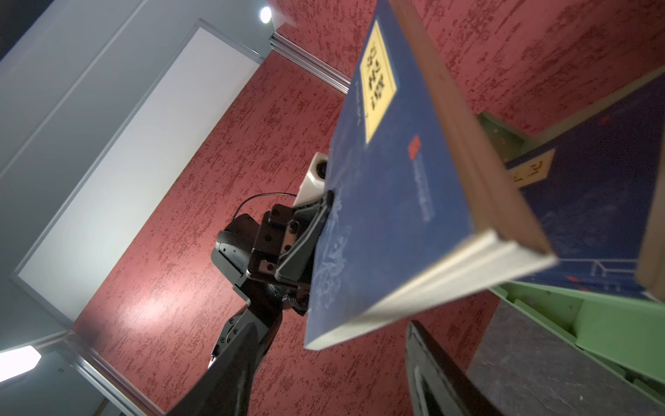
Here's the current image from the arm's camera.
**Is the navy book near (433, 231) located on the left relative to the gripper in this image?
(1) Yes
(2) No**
2

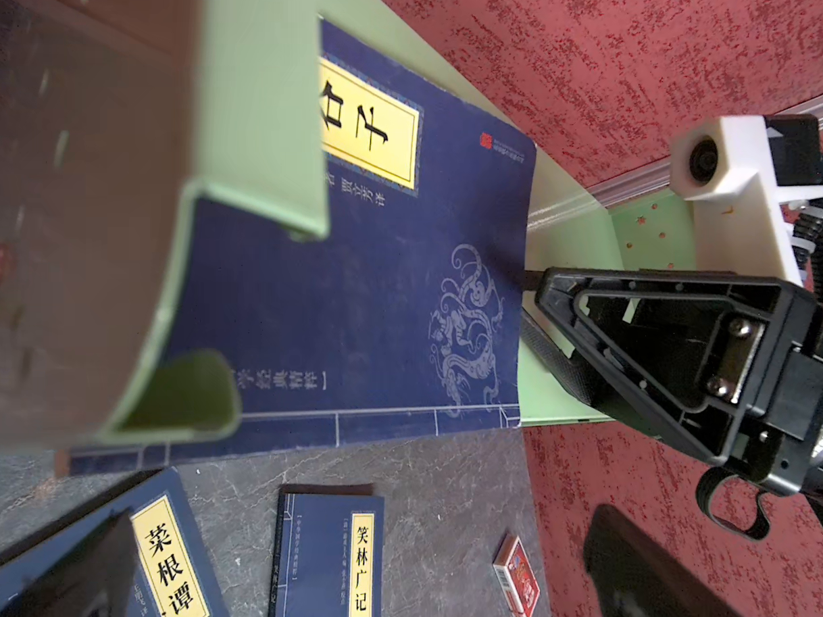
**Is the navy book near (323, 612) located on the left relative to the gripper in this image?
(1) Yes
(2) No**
1

